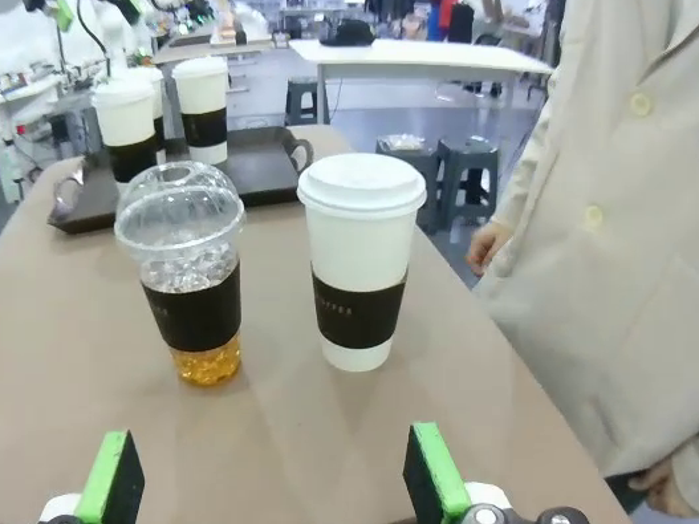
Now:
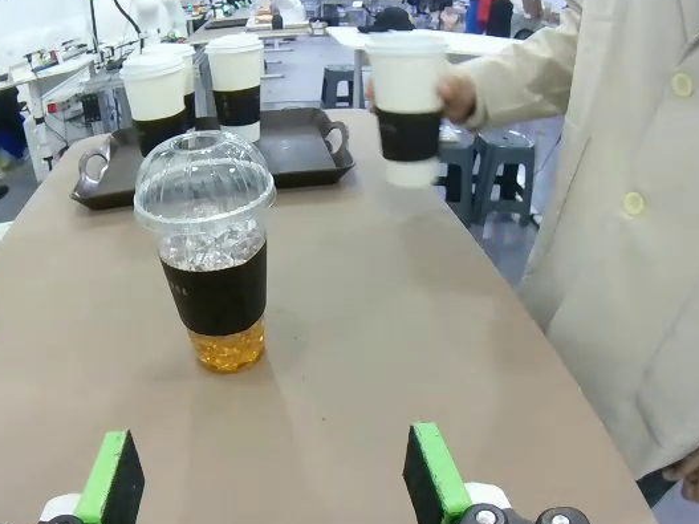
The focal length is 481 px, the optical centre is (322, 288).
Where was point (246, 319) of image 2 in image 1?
[223, 335]
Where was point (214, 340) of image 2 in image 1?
[194, 356]
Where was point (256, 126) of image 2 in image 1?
[224, 146]
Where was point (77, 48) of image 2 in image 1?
[44, 69]
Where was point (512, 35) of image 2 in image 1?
[474, 40]
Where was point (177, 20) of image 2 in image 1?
[141, 38]
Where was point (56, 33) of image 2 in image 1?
[23, 55]
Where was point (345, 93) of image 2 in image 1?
[309, 104]
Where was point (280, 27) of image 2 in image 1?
[244, 42]
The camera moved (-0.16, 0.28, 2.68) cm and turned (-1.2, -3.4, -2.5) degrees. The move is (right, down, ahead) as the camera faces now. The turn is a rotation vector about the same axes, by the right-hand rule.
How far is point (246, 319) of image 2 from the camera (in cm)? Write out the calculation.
Same point in image 1: (223, 335)
Lens distortion: small
With the camera's turn undone = (223, 335) rotated by (1.2, 3.4, 2.5) degrees = (251, 321)
Parallax in x = 251 - 246 = 5 px, too small to triangulate
Depth by eye: about 33.6 cm
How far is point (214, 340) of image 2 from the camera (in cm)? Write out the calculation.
Same point in image 1: (194, 356)
Lens distortion: small
With the camera's turn undone = (194, 356) rotated by (1.2, 3.4, 2.5) degrees = (222, 340)
Parallax in x = 222 - 214 = 8 px, too small to triangulate
Depth by eye: about 33.9 cm
